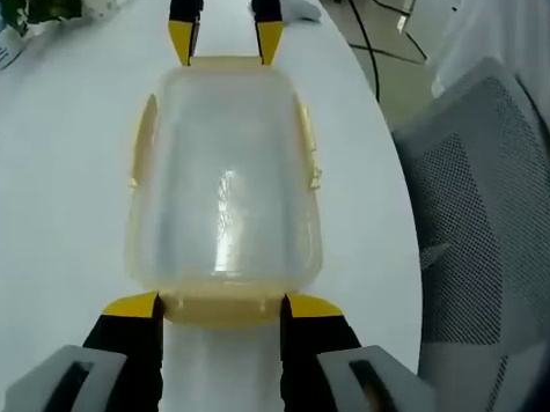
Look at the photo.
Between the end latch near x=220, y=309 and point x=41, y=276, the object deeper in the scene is point x=41, y=276.
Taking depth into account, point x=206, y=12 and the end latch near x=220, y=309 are 47.0 cm apart.
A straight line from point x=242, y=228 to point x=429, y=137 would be 23.1 cm long.
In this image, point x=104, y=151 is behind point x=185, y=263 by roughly 4.6 cm.
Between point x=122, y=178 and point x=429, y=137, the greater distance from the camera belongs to point x=429, y=137.
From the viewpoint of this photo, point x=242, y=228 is 17.9 cm away.
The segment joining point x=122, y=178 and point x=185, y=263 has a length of 11.4 cm.
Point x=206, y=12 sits 33.3 cm from the camera.
